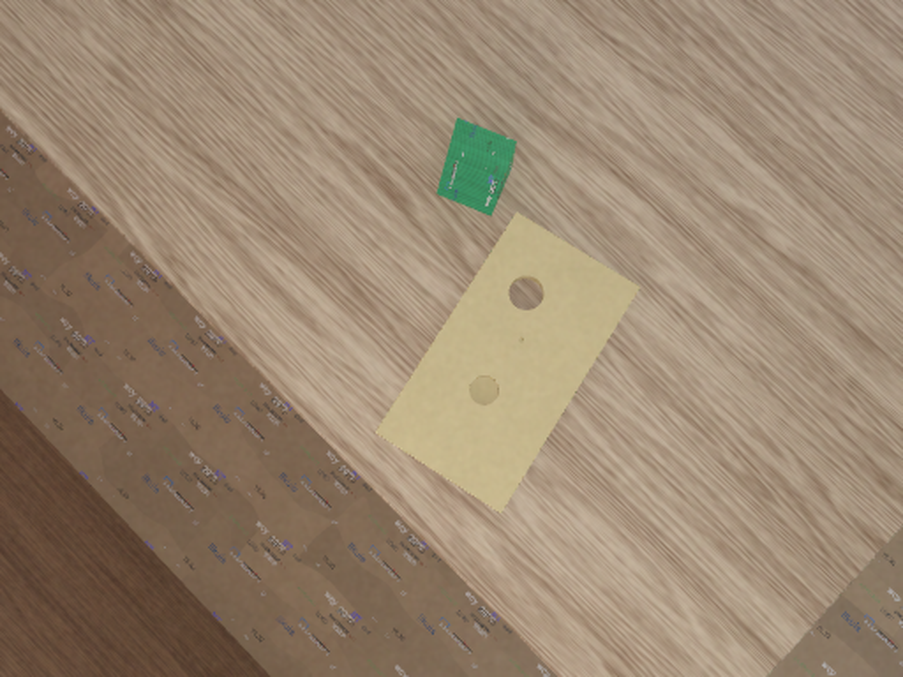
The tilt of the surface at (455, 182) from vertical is 35°.
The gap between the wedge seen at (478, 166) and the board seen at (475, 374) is 0.017 metres.
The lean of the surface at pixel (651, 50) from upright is 90°.
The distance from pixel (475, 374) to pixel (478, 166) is 0.167 metres.
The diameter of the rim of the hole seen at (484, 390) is 0.024 metres.
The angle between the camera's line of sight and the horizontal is 82°.
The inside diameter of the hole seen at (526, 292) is 0.029 metres.
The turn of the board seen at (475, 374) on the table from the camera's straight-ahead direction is 35°.
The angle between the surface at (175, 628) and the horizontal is 90°.
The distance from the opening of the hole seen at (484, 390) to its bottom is 0.007 metres.
